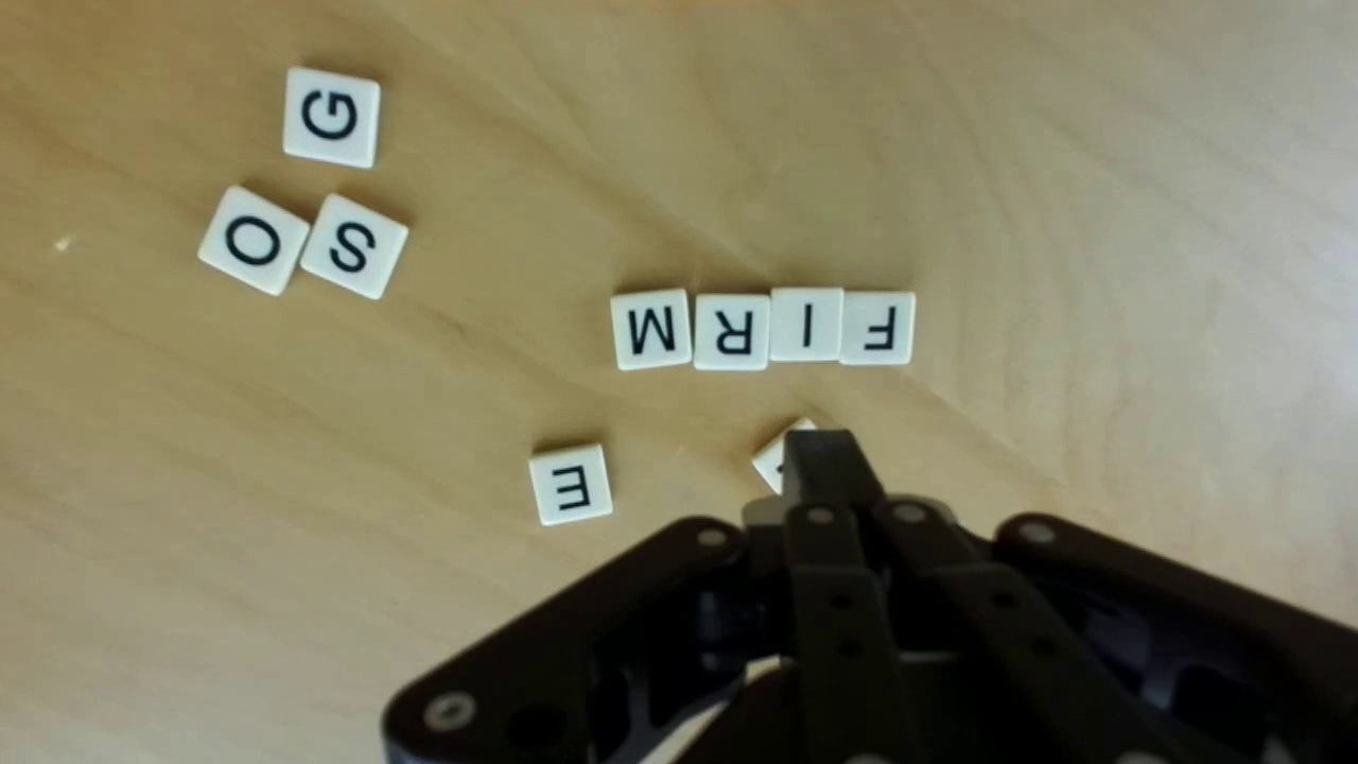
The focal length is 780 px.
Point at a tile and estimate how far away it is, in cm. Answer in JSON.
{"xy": [257, 231], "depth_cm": 17.5}
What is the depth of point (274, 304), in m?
0.183
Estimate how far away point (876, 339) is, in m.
0.200
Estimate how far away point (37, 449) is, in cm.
18.5
